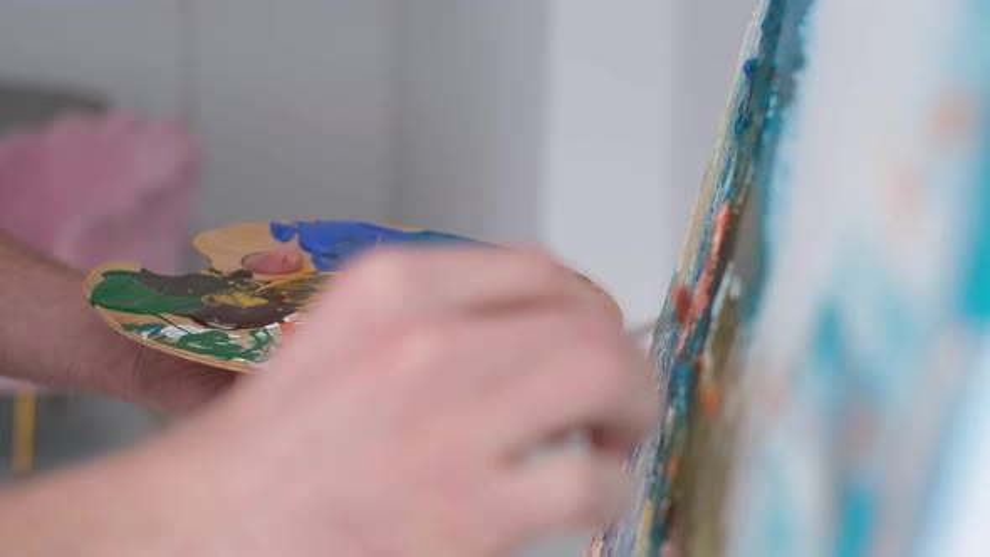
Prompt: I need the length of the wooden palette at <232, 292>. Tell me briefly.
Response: Around 10.6 in long.

